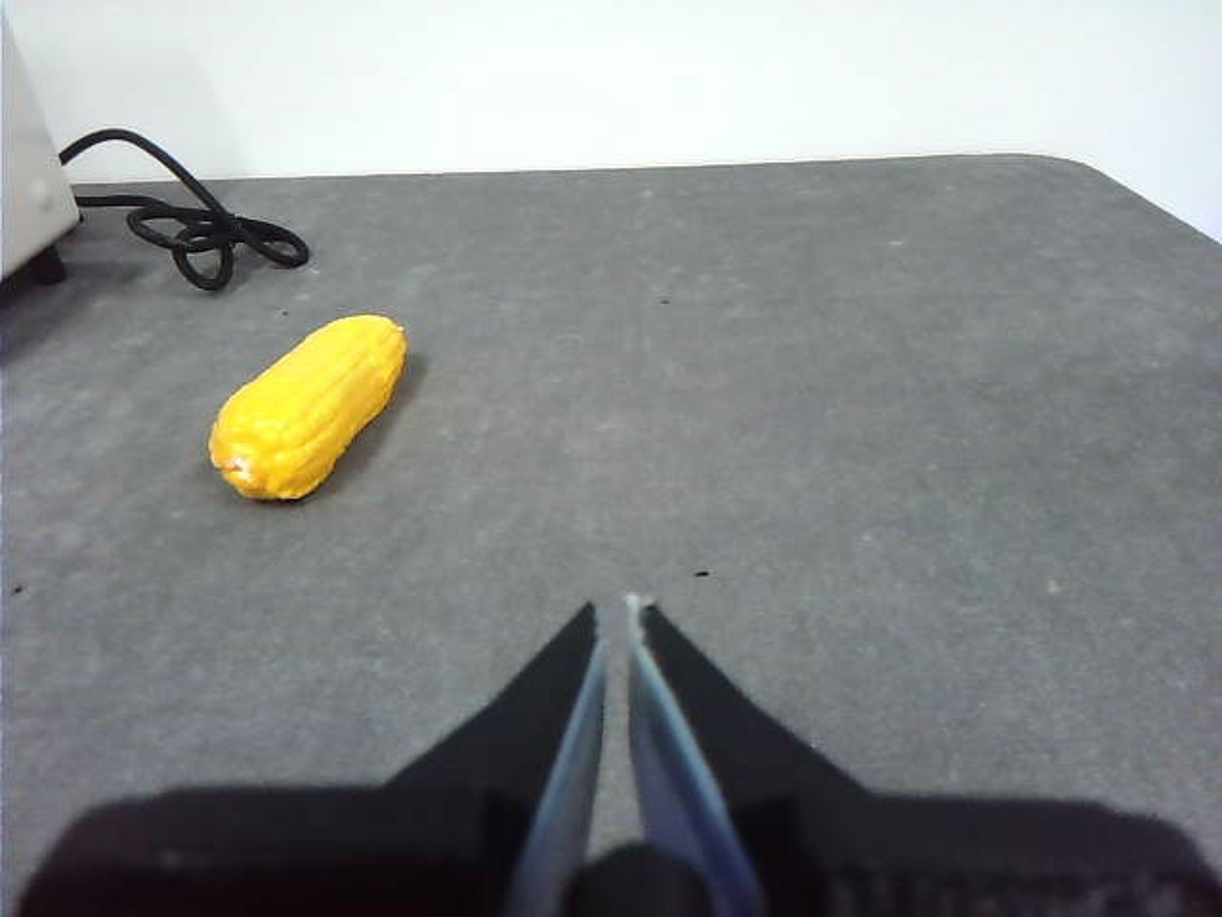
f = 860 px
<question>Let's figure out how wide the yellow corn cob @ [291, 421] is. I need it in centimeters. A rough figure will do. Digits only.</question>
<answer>4</answer>
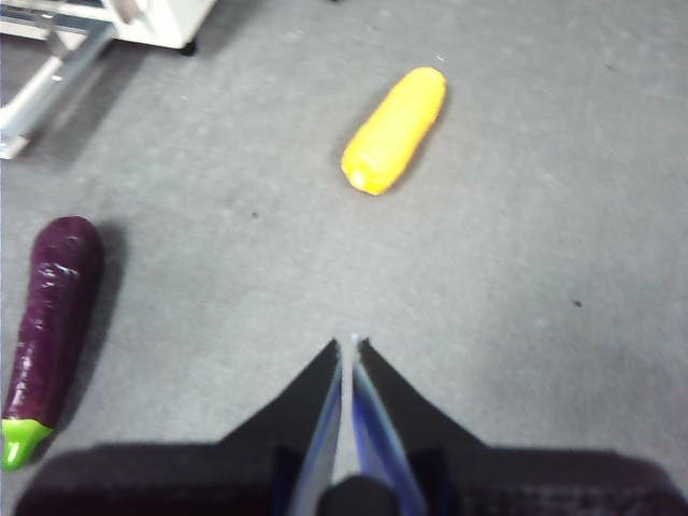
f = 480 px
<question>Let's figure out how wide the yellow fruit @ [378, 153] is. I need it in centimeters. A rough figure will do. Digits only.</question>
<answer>4</answer>
